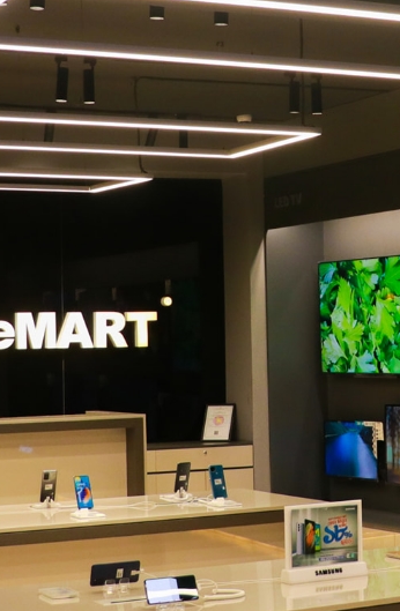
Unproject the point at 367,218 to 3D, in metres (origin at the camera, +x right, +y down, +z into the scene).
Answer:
(1.35, -0.70, 10.18)

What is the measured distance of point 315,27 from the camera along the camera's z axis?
7.26 m

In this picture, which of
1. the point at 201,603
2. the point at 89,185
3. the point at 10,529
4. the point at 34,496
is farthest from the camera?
the point at 89,185

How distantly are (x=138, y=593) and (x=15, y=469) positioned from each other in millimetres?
3984

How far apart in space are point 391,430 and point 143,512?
10.8 ft

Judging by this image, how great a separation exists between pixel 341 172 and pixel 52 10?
3617 mm

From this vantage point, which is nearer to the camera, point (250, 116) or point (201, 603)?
point (201, 603)

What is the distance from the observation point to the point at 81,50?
4770 millimetres

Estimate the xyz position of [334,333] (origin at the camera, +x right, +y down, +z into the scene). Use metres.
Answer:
(1.07, 0.22, 10.15)

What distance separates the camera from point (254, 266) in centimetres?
1077

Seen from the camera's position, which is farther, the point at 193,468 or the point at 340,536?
the point at 193,468

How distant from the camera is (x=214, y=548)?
6.96 meters

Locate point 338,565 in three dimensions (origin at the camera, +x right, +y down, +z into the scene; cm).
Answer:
(50, 94, 471)

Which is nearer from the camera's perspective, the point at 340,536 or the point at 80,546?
the point at 340,536

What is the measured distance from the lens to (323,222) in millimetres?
10409

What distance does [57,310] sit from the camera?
10604mm

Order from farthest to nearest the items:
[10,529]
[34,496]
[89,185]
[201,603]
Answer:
[89,185]
[34,496]
[10,529]
[201,603]

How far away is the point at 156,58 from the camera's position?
4.90 m

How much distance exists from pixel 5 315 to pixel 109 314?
94 centimetres

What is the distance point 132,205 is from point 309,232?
156 cm

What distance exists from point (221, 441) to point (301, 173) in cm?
241

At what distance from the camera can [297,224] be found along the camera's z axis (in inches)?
401

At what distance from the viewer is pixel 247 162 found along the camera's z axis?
10722 mm
